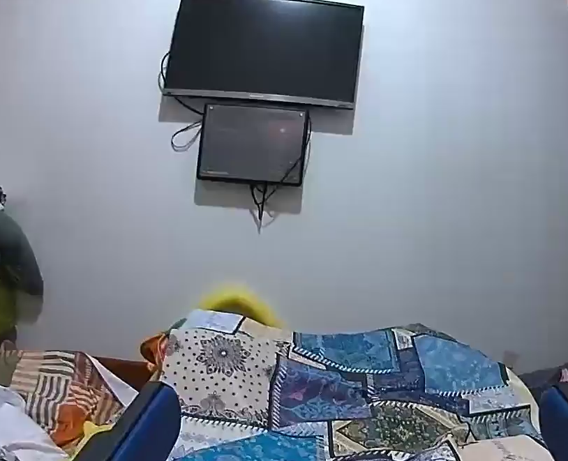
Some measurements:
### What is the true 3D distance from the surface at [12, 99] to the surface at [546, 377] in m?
around 2.7 m

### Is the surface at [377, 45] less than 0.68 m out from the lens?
no

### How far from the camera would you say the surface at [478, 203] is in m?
around 1.7 m

